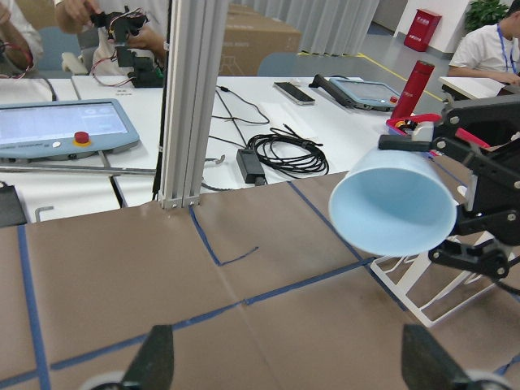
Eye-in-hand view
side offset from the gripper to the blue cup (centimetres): 11.6 right
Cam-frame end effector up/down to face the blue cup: up
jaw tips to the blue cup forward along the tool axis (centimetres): 21.9
